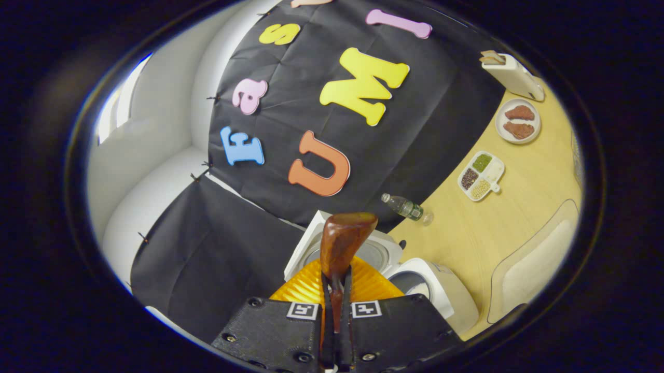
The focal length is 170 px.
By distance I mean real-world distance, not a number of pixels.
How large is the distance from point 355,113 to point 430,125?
319mm

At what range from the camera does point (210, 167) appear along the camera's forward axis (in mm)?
973

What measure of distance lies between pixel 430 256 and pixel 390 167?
0.438 metres

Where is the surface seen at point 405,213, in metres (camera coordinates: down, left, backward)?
(0.092, -0.249, -0.532)

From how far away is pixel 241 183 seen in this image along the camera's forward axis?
94.3 centimetres

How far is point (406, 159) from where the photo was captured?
644mm

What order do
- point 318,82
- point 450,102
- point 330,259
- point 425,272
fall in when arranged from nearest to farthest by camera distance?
point 330,259, point 425,272, point 450,102, point 318,82

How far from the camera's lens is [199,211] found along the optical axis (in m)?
0.861

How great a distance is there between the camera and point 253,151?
818 millimetres

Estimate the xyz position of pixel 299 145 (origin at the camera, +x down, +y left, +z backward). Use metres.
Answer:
(-0.233, 0.163, -0.744)

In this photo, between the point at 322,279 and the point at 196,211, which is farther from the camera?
the point at 196,211

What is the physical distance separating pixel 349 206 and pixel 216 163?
0.953m

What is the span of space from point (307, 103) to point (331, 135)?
207 millimetres

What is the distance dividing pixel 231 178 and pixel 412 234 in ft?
3.626

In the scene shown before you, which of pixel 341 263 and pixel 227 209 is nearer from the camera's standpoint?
pixel 341 263

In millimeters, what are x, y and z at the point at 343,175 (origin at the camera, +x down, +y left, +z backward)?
(-70, -44, -745)

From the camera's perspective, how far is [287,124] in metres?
0.707

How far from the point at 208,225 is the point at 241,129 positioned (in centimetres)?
73.7

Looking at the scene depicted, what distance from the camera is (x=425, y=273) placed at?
235 millimetres

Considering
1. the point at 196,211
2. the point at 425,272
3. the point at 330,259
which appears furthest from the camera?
the point at 196,211

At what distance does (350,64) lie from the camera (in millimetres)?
503

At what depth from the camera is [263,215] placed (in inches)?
33.33

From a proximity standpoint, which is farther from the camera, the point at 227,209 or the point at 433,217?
the point at 227,209
